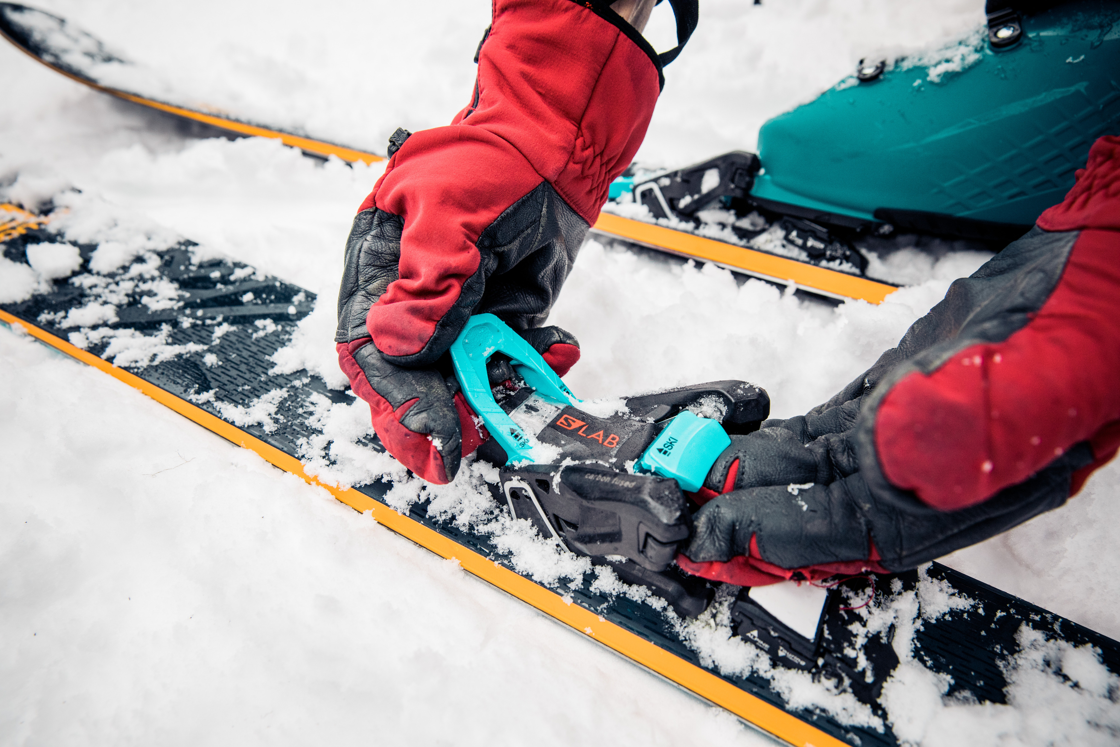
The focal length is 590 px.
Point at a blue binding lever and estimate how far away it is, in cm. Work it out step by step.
Position in the image: (480, 387)
Endpoints: (473, 316), (543, 461)
Span in pixels = √((543 − 473)² + (461 − 316)²) = 161 px
True span ≈ 8.0 cm
Distance = focal length × true span / span in pixels = 590 × 8.0 / 161 = 29.3 cm
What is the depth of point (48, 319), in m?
0.395
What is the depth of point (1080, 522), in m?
0.280
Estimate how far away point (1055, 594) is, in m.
0.280
